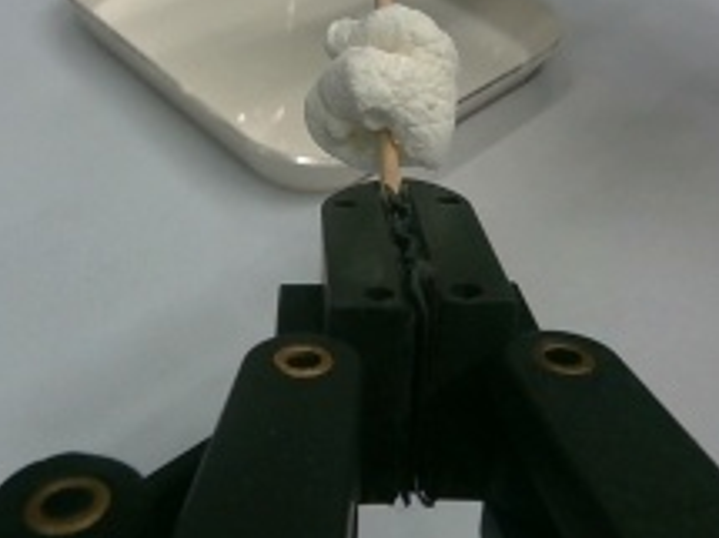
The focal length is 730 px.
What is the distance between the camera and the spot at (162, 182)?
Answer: 22.3 cm, roughly.
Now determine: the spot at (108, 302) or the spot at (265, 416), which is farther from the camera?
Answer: My answer is the spot at (108, 302).
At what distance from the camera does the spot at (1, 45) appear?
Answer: It's 25.6 cm away.
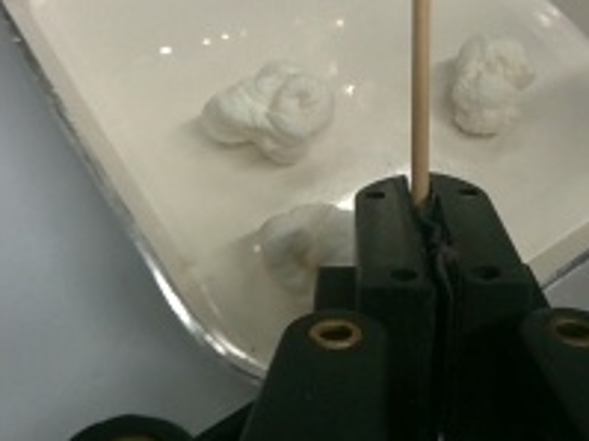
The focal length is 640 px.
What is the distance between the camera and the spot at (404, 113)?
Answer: 16.1 cm, roughly.
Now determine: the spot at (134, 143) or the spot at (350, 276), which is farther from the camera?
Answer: My answer is the spot at (134, 143).
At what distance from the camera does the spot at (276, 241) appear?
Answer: It's 13.2 cm away.
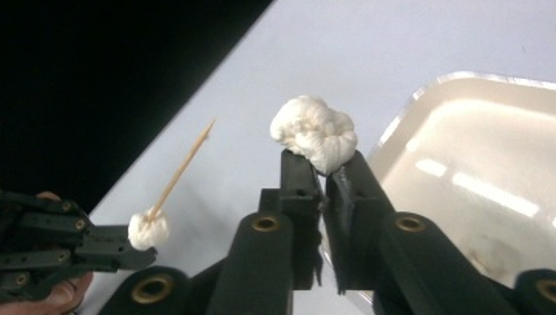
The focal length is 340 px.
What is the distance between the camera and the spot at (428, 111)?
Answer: 23.0 cm, roughly.
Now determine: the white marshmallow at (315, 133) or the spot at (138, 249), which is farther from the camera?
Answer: My answer is the spot at (138, 249).
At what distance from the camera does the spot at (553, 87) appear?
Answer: It's 17.5 cm away.
